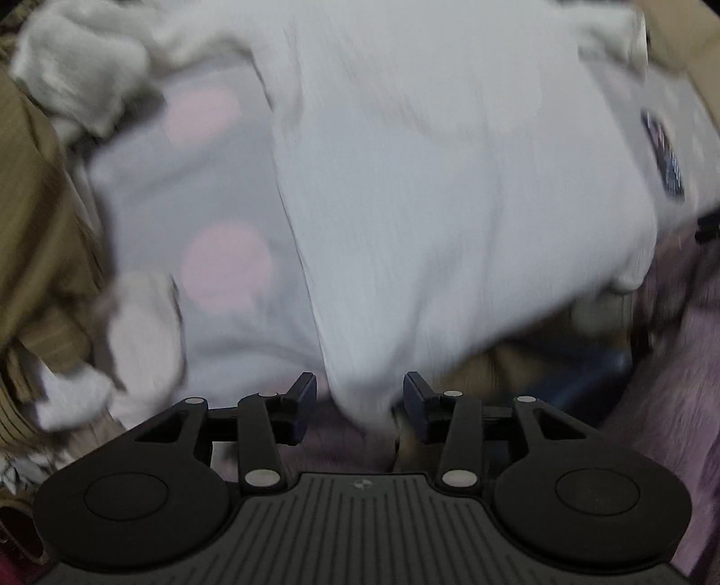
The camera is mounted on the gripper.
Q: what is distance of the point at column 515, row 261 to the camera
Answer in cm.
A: Approx. 27.0 cm
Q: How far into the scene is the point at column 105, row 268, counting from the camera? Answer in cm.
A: Approx. 21.5 cm
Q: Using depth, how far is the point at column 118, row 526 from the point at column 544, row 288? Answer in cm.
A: Approx. 32.8 cm
